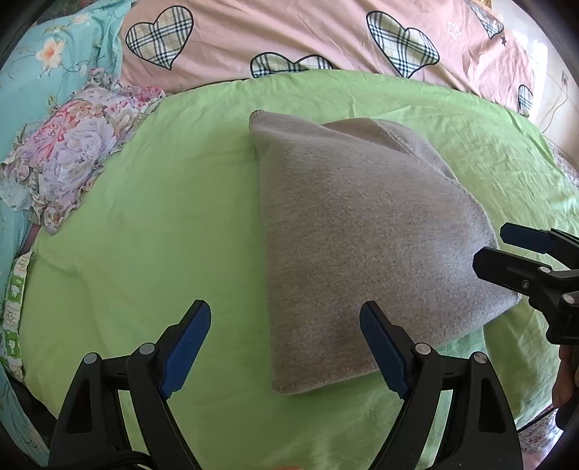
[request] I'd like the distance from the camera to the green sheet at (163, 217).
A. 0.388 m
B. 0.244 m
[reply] B
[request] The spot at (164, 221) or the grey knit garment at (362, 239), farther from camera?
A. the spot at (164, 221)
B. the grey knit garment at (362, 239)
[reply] A
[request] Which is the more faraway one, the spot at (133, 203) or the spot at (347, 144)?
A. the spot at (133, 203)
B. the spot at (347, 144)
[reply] A
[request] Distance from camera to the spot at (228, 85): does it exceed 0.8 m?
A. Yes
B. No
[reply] B
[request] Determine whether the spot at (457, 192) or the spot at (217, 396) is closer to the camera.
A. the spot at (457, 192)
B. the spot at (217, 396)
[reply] B
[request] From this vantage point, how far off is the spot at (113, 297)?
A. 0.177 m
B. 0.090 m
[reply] A
